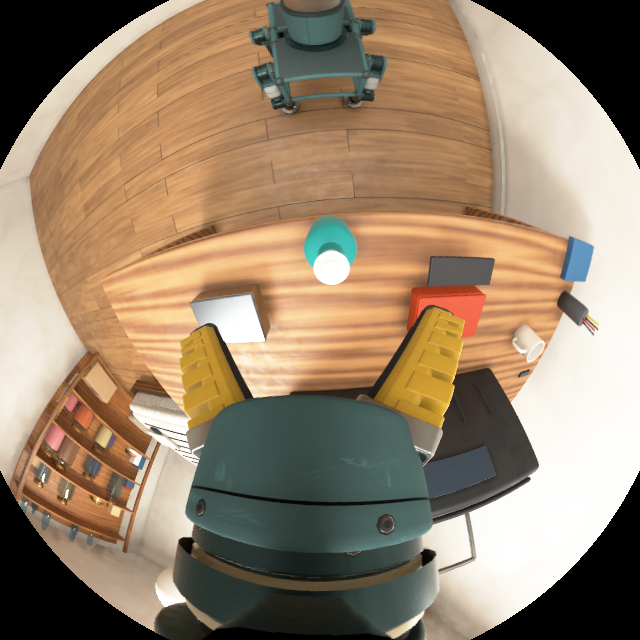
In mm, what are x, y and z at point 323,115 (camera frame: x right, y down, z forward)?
(18, -1028, 719)

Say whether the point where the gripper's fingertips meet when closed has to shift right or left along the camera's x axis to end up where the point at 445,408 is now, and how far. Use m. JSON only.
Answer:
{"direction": "right", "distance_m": 0.040}

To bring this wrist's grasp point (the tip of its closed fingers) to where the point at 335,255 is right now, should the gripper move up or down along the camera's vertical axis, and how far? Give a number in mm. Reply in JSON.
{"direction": "up", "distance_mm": 79}

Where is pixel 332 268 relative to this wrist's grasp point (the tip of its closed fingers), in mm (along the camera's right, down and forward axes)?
(14, -64, 104)

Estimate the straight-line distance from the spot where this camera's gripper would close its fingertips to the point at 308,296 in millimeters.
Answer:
350

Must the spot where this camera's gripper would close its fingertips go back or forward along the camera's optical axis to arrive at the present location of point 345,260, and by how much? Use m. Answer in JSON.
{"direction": "forward", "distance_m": 0.109}

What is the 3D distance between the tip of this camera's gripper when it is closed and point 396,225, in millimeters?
349

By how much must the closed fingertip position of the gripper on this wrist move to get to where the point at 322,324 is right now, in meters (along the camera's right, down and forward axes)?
(0.007, 0.001, 0.384)

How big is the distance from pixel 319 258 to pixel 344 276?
0.035 meters

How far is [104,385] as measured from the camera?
1.869 meters

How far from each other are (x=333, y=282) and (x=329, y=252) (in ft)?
0.116

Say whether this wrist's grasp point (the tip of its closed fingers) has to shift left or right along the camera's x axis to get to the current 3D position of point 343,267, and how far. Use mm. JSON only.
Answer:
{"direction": "right", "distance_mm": 27}

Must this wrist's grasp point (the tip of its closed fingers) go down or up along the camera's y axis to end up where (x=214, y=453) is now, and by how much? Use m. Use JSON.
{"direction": "down", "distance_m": 0.020}

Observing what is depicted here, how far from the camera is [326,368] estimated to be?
0.586 metres

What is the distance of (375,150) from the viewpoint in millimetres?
820

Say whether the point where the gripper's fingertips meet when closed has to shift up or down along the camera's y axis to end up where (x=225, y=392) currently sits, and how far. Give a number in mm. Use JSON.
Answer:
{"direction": "down", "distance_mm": 17}

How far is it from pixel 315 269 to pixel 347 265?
0.036m

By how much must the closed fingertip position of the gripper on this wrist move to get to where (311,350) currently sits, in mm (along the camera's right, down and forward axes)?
(-21, 70, 431)

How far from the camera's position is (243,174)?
2.959 ft

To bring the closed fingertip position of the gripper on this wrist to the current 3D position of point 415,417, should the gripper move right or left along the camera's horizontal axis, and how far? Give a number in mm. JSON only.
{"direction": "right", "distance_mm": 28}
